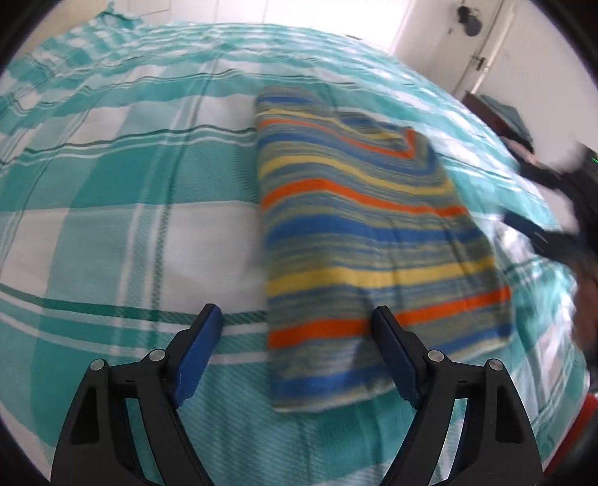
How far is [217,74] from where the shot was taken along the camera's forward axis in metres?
0.256

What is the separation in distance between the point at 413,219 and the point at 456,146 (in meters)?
0.272

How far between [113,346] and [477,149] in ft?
1.854

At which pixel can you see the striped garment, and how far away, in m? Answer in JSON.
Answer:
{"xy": [366, 232], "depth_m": 0.117}

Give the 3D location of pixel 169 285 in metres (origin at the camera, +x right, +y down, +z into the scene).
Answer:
(-0.065, 0.020, 0.105)

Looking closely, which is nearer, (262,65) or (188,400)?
(188,400)

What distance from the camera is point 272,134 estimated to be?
0.149m

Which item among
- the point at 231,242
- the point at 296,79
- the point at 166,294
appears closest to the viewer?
the point at 166,294

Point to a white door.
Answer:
(459,53)

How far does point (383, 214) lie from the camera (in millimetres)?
135

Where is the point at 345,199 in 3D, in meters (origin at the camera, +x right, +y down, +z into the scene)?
(0.028, -0.026, 0.123)

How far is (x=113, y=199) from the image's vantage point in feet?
0.413

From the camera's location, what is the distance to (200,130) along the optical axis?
180mm

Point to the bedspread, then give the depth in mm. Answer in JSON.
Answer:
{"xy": [112, 209], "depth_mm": 122}

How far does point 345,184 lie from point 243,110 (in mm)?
158

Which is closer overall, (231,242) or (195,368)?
(195,368)

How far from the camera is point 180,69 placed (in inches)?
10.20

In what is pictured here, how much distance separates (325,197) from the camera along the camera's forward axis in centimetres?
11.7

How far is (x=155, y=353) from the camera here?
6.5 centimetres

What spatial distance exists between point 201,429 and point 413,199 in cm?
19.7
